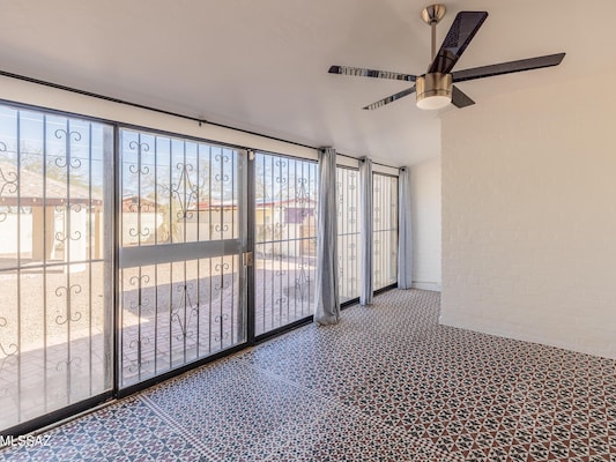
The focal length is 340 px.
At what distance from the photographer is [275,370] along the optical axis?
3242mm

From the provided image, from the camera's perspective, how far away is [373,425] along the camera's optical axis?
2318mm

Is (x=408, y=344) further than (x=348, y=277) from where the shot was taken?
No

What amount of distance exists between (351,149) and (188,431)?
4000 mm

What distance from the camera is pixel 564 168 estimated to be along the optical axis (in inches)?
134

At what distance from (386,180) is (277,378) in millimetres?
4626

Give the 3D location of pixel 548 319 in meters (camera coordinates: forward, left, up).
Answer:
(3.58, -2.62, -0.96)

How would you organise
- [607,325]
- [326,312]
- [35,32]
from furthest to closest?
[326,312] > [607,325] > [35,32]

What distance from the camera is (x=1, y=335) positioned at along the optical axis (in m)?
2.40

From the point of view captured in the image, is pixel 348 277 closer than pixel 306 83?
No

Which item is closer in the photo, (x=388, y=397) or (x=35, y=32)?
(x=35, y=32)

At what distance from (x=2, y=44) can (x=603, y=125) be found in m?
4.76

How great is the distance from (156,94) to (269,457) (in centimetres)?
274

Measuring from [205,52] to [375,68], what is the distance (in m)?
1.30

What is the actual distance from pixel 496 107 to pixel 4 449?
17.0 feet

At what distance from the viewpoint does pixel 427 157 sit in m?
6.26

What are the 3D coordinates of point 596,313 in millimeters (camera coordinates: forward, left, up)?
(3277, -2912, -833)

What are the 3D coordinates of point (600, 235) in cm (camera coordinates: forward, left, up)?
(323, -291, -4)

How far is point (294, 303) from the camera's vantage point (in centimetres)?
464

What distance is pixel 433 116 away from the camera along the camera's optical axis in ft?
13.8

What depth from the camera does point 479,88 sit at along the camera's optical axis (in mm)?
3506

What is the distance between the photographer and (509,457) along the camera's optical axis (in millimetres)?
1963

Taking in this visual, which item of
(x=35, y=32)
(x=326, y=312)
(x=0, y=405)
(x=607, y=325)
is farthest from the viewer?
(x=326, y=312)
